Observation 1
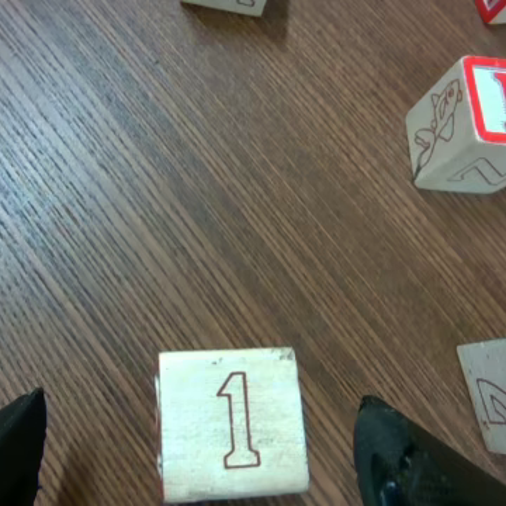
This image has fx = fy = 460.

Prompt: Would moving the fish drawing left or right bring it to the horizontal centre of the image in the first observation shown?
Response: left

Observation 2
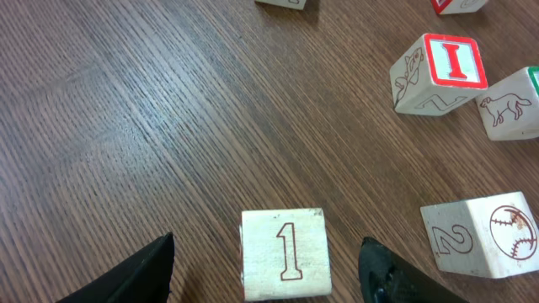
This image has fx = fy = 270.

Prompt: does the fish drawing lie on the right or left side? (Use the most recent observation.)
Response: right

